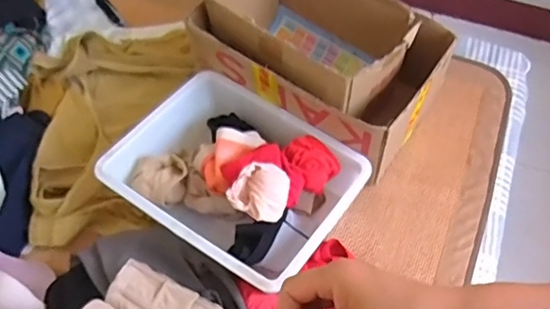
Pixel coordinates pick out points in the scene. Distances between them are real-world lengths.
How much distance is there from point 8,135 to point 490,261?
2.789 ft

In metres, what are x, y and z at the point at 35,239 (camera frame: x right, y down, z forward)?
(-0.393, 0.143, 0.936)

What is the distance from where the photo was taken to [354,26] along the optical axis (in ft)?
3.227

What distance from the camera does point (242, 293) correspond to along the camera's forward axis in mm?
836

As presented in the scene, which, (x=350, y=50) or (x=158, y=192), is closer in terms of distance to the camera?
(x=158, y=192)

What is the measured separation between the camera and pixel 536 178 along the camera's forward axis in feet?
4.735

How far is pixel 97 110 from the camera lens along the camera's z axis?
104.2 cm

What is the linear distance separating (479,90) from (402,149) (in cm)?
20.7

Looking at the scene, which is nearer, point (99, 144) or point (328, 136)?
point (328, 136)

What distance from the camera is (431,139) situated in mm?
990

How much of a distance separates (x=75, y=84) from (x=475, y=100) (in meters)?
0.770

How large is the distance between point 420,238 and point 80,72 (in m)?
0.719

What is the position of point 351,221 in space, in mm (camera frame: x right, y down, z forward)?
(134, 117, 912)

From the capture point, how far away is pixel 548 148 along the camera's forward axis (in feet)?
4.724

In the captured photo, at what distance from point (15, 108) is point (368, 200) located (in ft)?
2.105

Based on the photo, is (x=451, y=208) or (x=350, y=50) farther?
(x=350, y=50)

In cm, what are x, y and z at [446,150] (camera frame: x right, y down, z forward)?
(32.6, -0.8, 97.9)

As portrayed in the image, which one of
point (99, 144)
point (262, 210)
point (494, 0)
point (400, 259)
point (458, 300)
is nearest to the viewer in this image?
point (458, 300)

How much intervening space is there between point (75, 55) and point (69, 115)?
0.179 m

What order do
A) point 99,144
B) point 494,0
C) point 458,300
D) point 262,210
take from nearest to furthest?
point 458,300 → point 262,210 → point 99,144 → point 494,0

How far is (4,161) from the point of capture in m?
0.944

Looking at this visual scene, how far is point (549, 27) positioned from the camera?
1591 millimetres

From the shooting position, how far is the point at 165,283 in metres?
0.807
